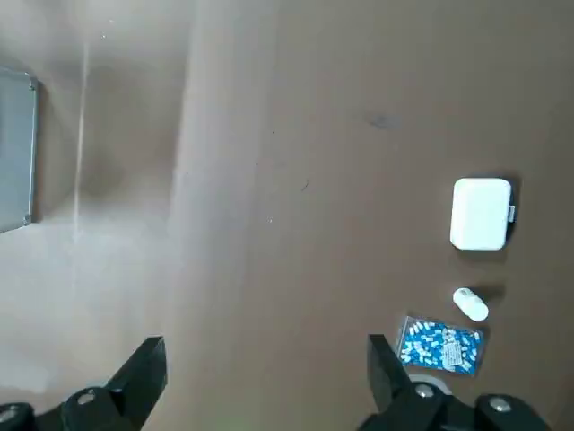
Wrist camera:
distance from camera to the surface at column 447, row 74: 0.511m
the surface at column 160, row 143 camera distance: 0.557m
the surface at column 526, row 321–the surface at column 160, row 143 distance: 0.669m
